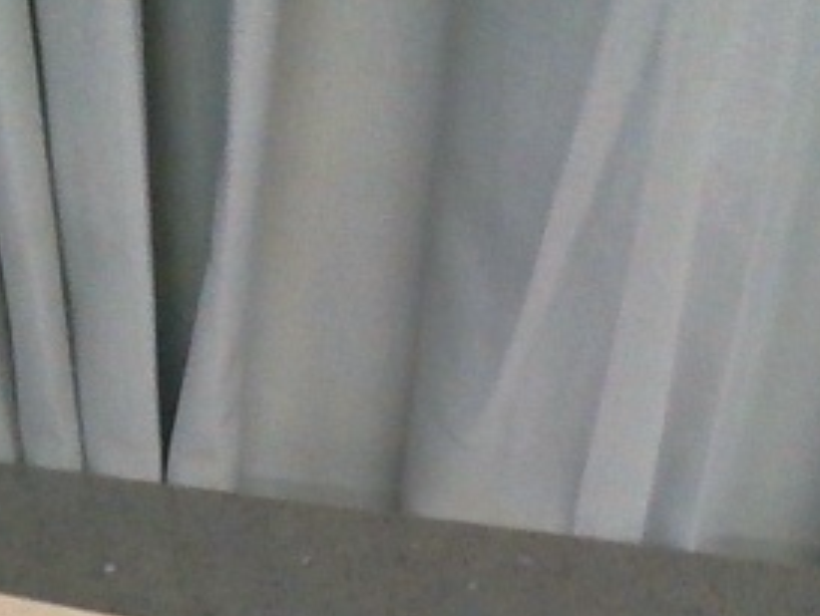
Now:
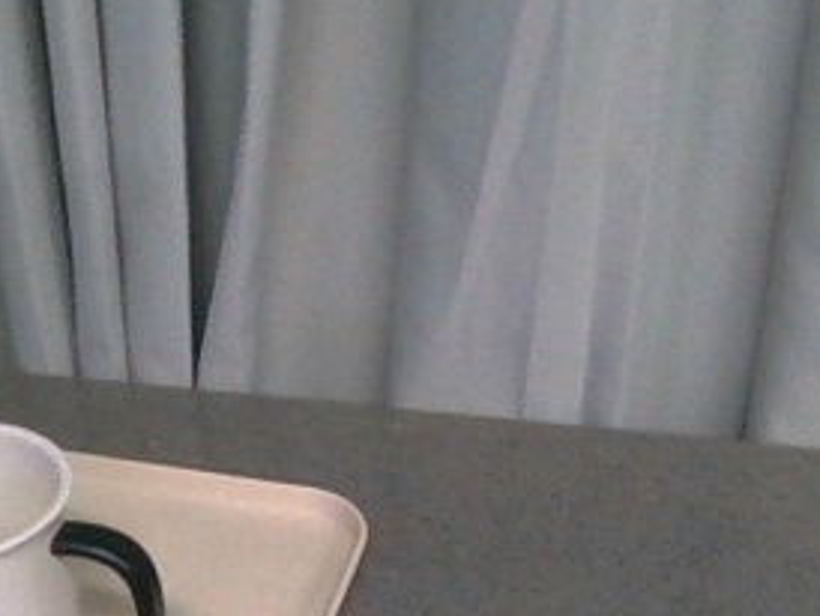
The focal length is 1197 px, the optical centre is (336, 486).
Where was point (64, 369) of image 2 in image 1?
[4, 453]
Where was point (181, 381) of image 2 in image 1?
[147, 473]
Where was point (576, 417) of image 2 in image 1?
[637, 533]
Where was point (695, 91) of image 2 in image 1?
[817, 140]
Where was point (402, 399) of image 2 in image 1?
[422, 505]
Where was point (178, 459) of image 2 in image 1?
[140, 589]
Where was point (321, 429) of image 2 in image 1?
[321, 545]
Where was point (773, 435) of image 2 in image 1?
out of view
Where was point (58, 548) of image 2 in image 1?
out of view
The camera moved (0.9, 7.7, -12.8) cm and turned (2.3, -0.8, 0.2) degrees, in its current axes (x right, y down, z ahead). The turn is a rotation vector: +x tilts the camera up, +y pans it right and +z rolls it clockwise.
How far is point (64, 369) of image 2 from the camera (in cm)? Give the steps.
In image 1: (4, 453)
Lens distortion: small
Corrected for the turn = (4, 453) rotated by (-2.3, 0.8, -0.2) degrees = (22, 502)
Disparity in y = 502 - 369 = 133 px
Pixels from centre = 502 - 486 = 16 px
Depth = (focal length * move down - pixels from centre * move ahead) / disparity = (1197 * 7.7 - 16 * (-12.8)) / 133 = (9216.9 - (-204.8)) / 133 = 9421.7 / 133 = 70.8 cm
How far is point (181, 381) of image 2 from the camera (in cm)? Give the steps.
In image 1: (147, 473)
Lens distortion: small
Corrected for the turn = (147, 473) rotated by (-2.3, 0.8, -0.2) degrees = (164, 522)
Disparity in y = 522 - 381 = 141 px
Pixels from centre = 522 - 486 = 36 px
Depth = (focal length * move down - pixels from centre * move ahead) / disparity = (1197 * 7.7 - 36 * (-12.8)) / 141 = (9216.9 - (-460.8)) / 141 = 9677.7 / 141 = 68.6 cm
